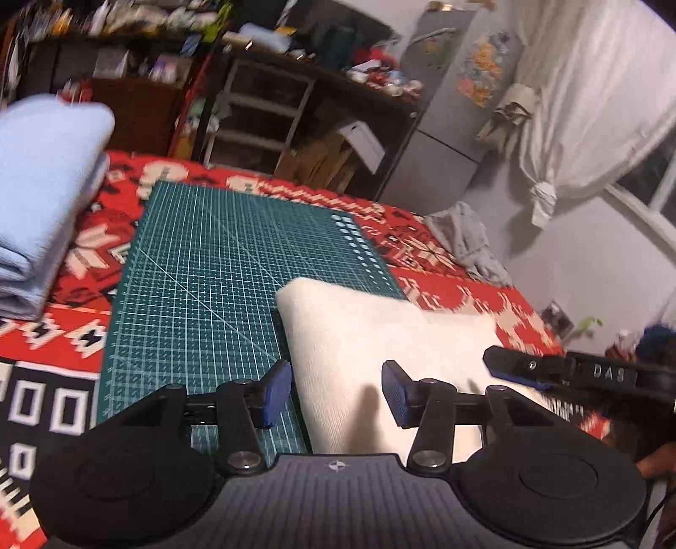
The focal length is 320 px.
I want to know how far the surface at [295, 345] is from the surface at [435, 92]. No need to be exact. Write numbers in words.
one hundred fifty-two centimetres
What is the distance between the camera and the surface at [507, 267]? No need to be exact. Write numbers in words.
one hundred forty-nine centimetres
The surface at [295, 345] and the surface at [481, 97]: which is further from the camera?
the surface at [481, 97]
